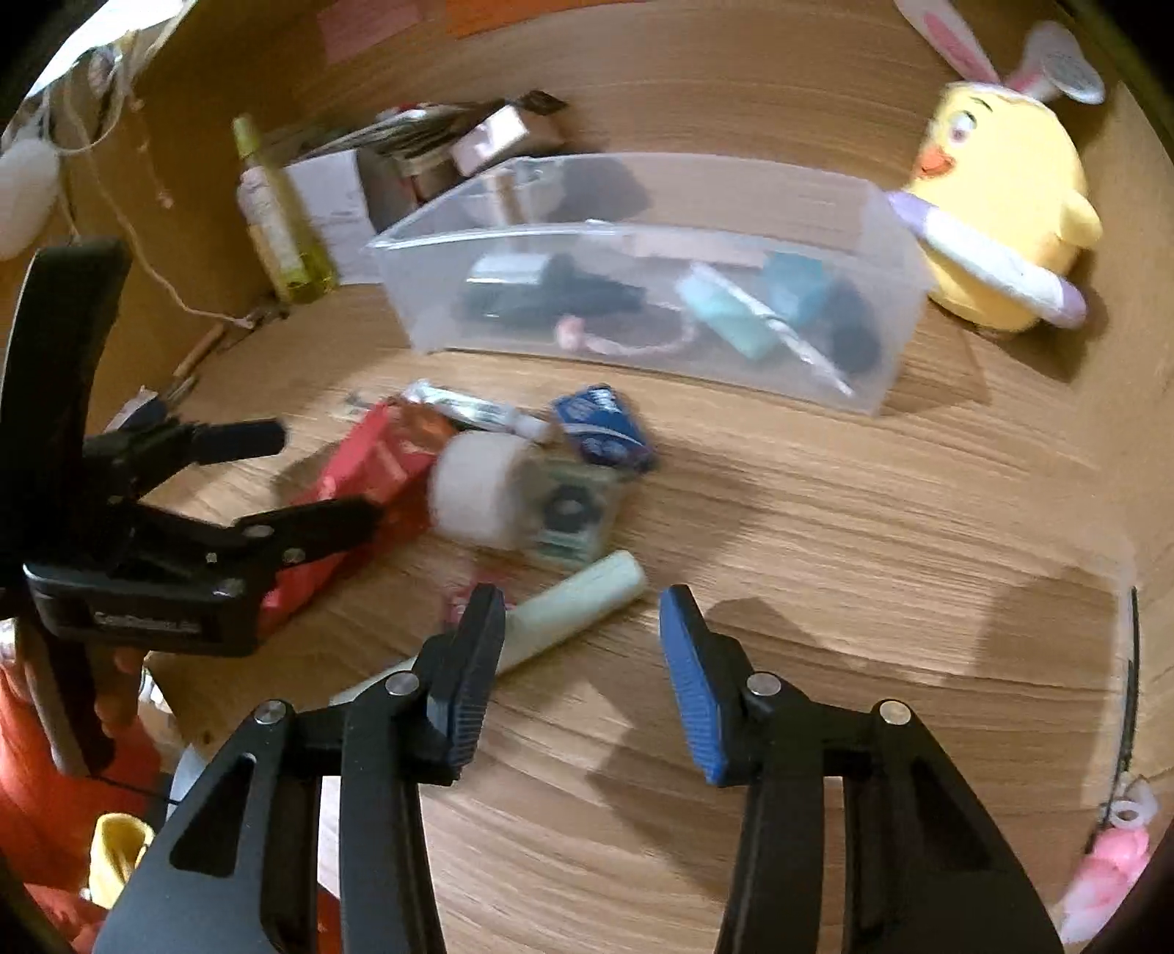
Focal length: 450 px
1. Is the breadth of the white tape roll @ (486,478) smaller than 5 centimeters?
yes
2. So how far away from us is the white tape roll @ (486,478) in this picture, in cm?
Its depth is about 14 centimeters.
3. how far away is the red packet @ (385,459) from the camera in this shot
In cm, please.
It's about 17 centimeters away.
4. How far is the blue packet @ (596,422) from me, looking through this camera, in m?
It's 0.18 meters away.
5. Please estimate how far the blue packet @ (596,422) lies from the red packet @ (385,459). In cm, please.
About 9 centimeters.
